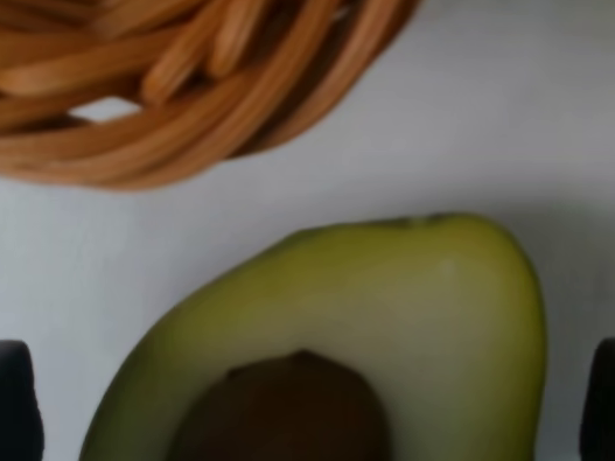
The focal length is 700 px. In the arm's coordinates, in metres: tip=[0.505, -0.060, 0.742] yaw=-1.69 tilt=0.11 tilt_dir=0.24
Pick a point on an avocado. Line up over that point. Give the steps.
Avocado: pixel (377, 333)
Spot straight below the gripper: (309, 366)
Gap right in the image ≈ 0.011 m
Gap up in the image ≈ 0.007 m
Image right, in the arm's axes = (cos(yaw), sin(yaw)) = (cos(-1.69), sin(-1.69)) = (-0.119, -0.993)
Image up, in the arm's axes = (-sin(yaw), cos(yaw)) = (0.993, -0.119)
Move = gap right × image right + gap up × image up = 0.011 × (-0.119, -0.993) + 0.007 × (0.993, -0.119) = (0.006, -0.012) m
Target = tip + move = (0.505, -0.060) + (0.006, -0.012) = (0.511, -0.072) m
Length of the move = √(0.006² + (-0.012)²) = 0.013 m
Lined up before the move (within 0.02 m)? 0.013 < 0.02, so yes
